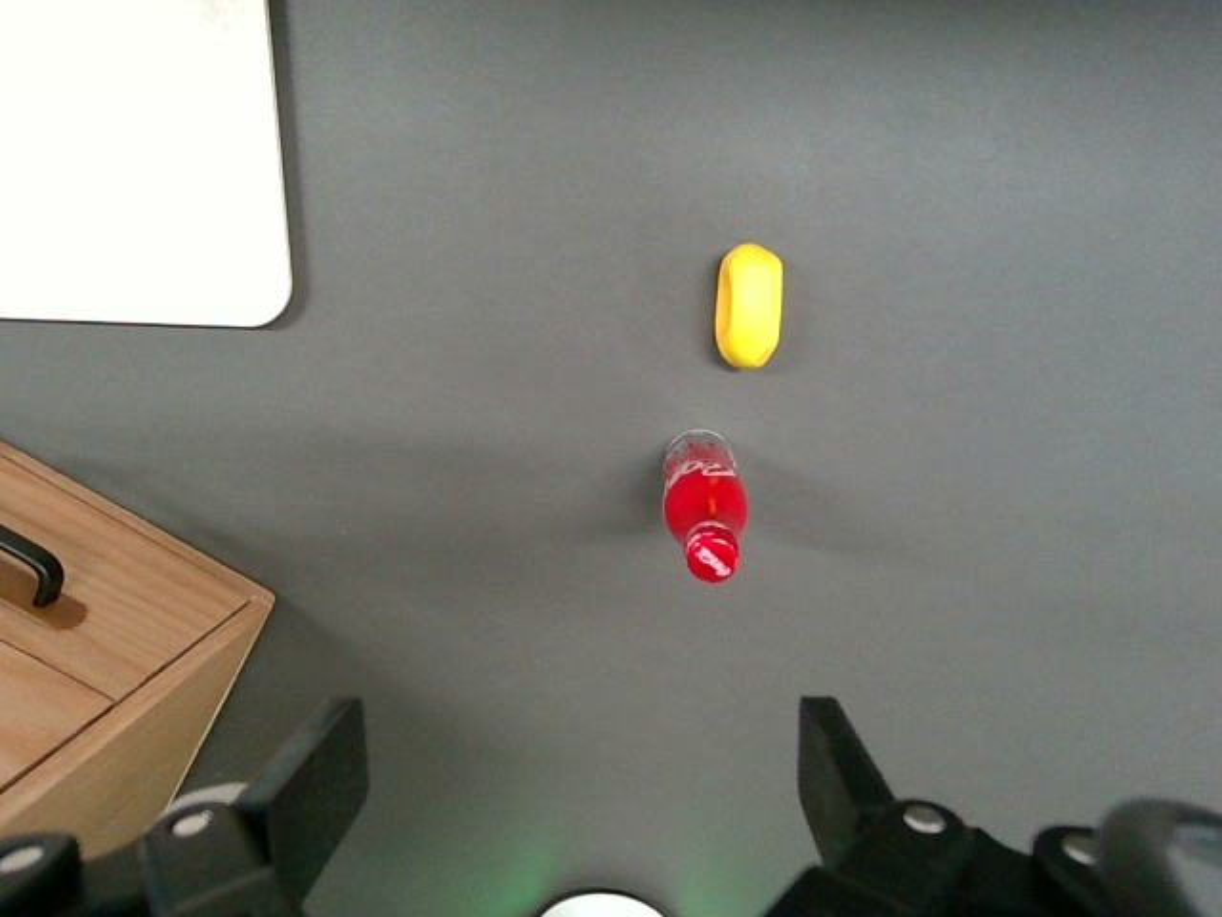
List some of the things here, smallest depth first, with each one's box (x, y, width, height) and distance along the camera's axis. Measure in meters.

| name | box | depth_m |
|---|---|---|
| red soda bottle | [663, 430, 85, 153] | 0.418 |
| wooden drawer cabinet | [0, 443, 273, 413] | 0.444 |
| yellow soap bar | [714, 243, 69, 126] | 0.479 |
| white rectangular board | [0, 0, 292, 327] | 0.518 |

